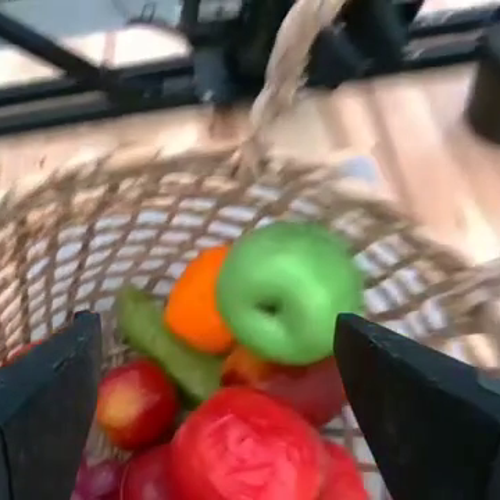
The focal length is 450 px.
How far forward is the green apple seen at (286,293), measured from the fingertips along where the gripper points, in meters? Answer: 0.111 m
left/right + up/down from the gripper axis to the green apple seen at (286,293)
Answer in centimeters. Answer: right by 4.1 cm / down by 4.4 cm
